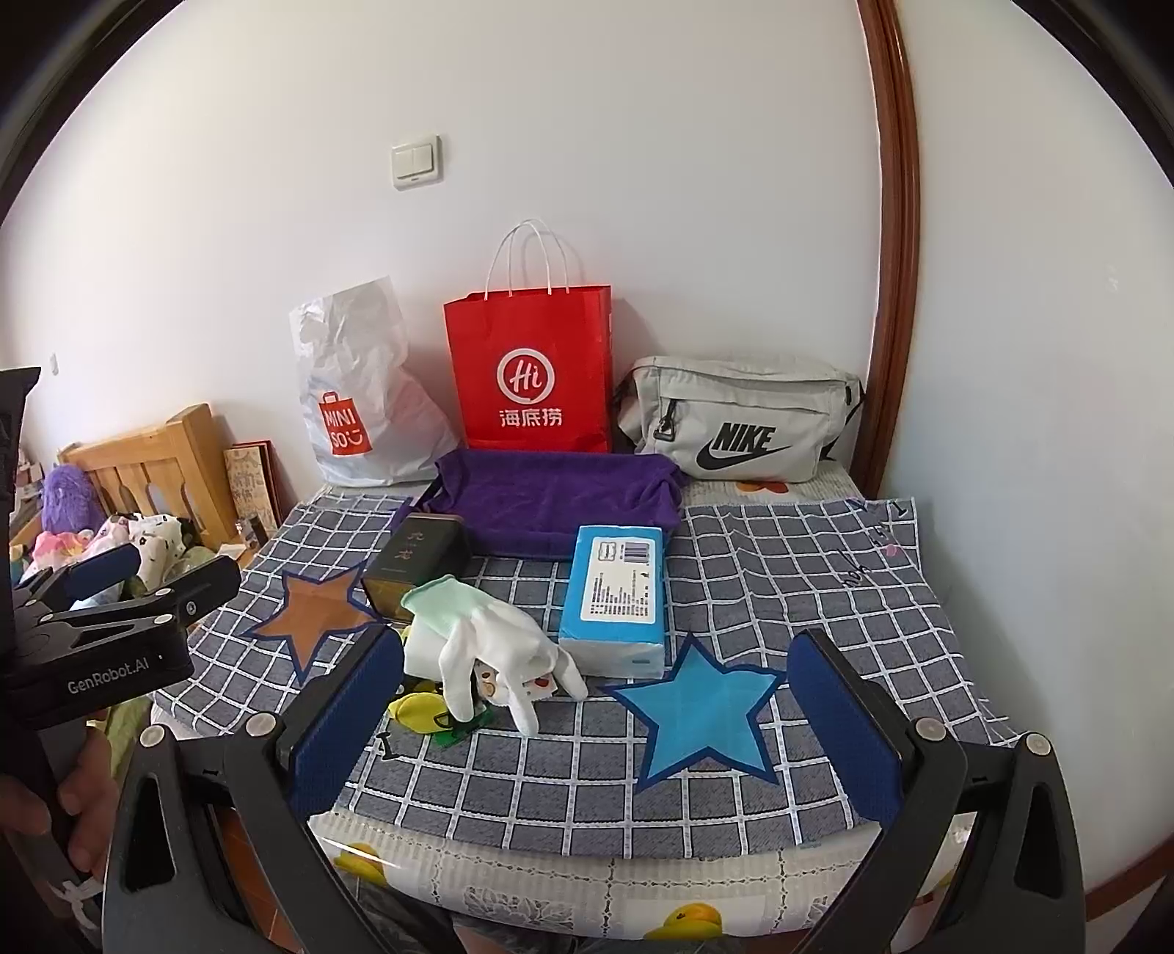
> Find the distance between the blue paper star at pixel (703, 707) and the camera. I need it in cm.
35.5
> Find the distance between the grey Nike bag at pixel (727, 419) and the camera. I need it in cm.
63.2
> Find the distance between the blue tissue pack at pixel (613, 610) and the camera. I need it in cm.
38.7
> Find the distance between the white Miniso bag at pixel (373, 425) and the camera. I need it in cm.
59.9
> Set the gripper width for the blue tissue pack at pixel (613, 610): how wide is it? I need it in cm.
9.0
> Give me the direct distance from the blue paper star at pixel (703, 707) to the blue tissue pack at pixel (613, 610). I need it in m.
0.117
